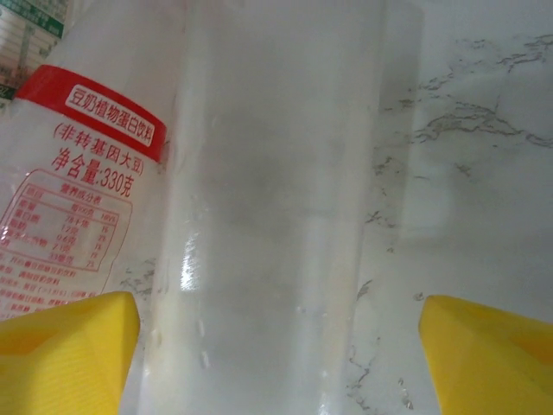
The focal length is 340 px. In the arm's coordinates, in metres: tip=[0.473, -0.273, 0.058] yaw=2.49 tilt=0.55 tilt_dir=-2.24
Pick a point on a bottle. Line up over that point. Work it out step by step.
Bottle: pixel (256, 283)
Going straight down, the gripper lands at: (278, 282)
Error right in the image ≈ -0.009 m
Error up in the image ≈ -0.001 m
Image right, in the arm's axes = (cos(yaw), sin(yaw)) = (cos(2.49), sin(2.49)) = (-0.795, 0.606)
Image up, in the arm's axes = (-sin(yaw), cos(yaw)) = (-0.606, -0.795)
Move = error right * image right + error up * image up = -0.009 * (-0.795, 0.606) + (-0.001) * (-0.606, -0.795) = (0.008, -0.005) m
Goal = tip + move = (0.473, -0.273) + (0.008, -0.005) = (0.481, -0.278) m
Distance to move = sqrt(0.008^2 + (-0.005)^2) = 0.009 m
Lined up to begin with (within 0.02 m)? 0.009 < 0.02, so yes
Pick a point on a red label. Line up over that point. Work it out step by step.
Red label: pixel (70, 94)
Going straight down, the gripper lands at: (278, 282)
Error right in the image ≈ -0.060 m
Error up in the image ≈ 0.061 m
Image right, in the arm's axes = (cos(yaw), sin(yaw)) = (cos(2.49), sin(2.49)) = (-0.795, 0.606)
Image up, in the arm's axes = (-sin(yaw), cos(yaw)) = (-0.606, -0.795)
Move = error right * image right + error up * image up = -0.060 * (-0.795, 0.606) + 0.061 * (-0.606, -0.795) = (0.011, -0.085) m
Goal = tip + move = (0.473, -0.273) + (0.011, -0.085) = (0.484, -0.358) m
Distance to move = sqrt(0.011^2 + (-0.085)^2) = 0.086 m
Lined up to begin with (within 0.02 m)? 0.086 >= 0.02, so no
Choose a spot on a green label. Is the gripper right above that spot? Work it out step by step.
Green label: pixel (33, 15)
Going straight down, the gripper lands at: (278, 282)
Error right in the image ≈ -0.076 m
Error up in the image ≈ 0.088 m
Image right, in the arm's axes = (cos(yaw), sin(yaw)) = (cos(2.49), sin(2.49)) = (-0.795, 0.606)
Image up, in the arm's axes = (-sin(yaw), cos(yaw)) = (-0.606, -0.795)
Move = error right * image right + error up * image up = -0.076 * (-0.795, 0.606) + 0.088 * (-0.606, -0.795) = (0.007, -0.116) m
Goal = tip + move = (0.473, -0.273) + (0.007, -0.116) = (0.480, -0.389) m
Distance to move = sqrt(0.007^2 + (-0.116)^2) = 0.116 m
Lined up (within 0.02 m)? 0.116 >= 0.02, so no
